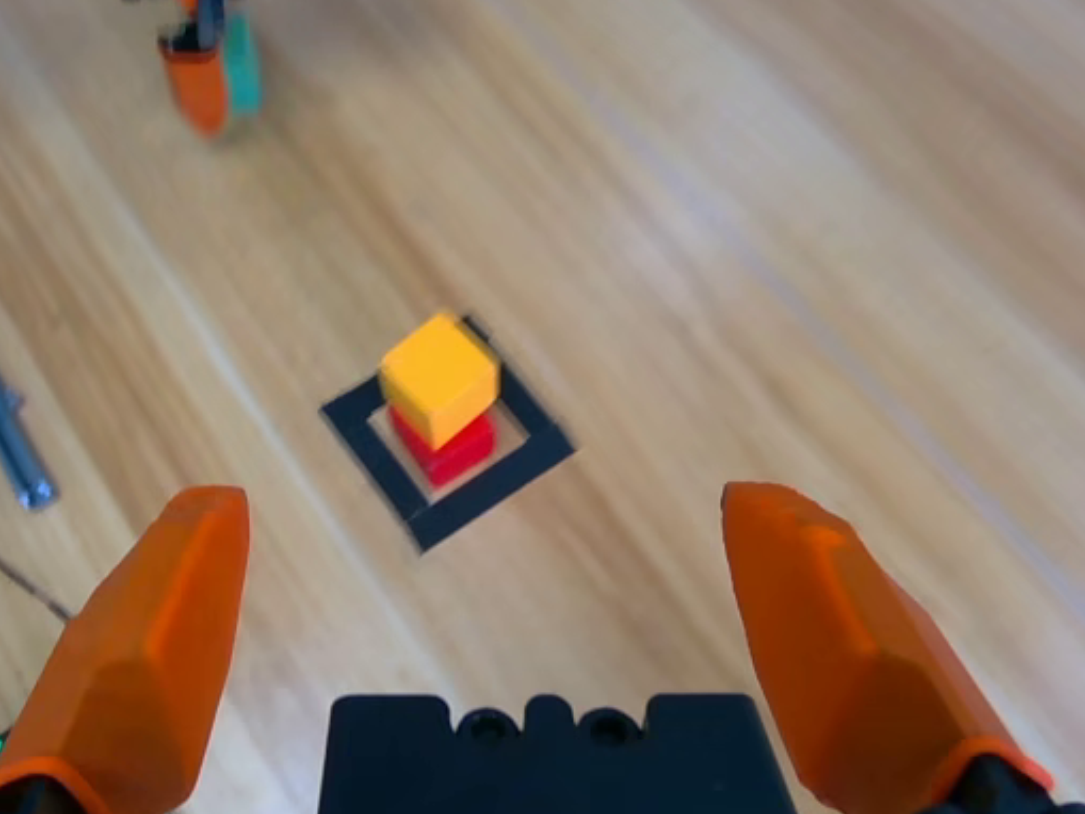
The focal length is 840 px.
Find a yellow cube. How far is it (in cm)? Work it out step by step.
Position in the image: (442, 376)
Endpoints: (399, 413), (483, 343)
Apparent span = √((483 − 399)² + (413 − 343)²) = 109 px
Actual span ≈ 5.1 cm
Depth = focal length × actual span ÷ apparent span = 840 × 5.1 ÷ 109 = 39.3 cm
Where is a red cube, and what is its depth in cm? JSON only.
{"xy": [470, 448], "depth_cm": 43.0}
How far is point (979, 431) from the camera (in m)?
0.452
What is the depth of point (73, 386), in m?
0.473
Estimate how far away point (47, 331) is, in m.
0.485
